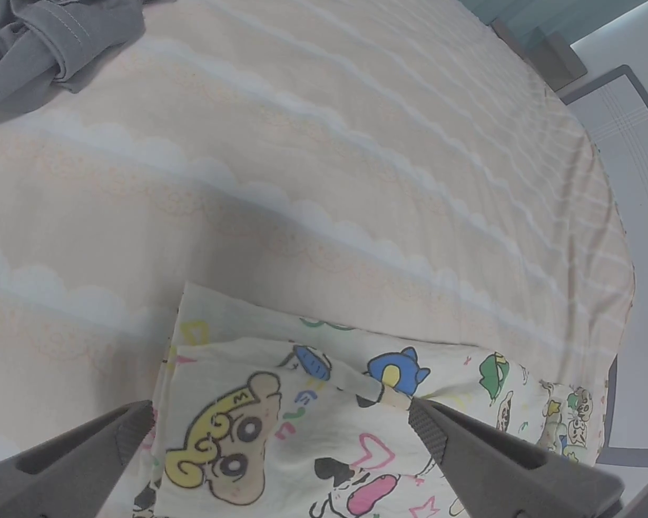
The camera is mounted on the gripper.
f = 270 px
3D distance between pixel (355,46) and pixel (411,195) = 16.1 centimetres
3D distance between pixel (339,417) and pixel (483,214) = 23.8 centimetres
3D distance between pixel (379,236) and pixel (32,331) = 18.9 centimetres
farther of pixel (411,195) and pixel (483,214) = pixel (483,214)
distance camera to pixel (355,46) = 22.6 centimetres
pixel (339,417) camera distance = 11.3 centimetres
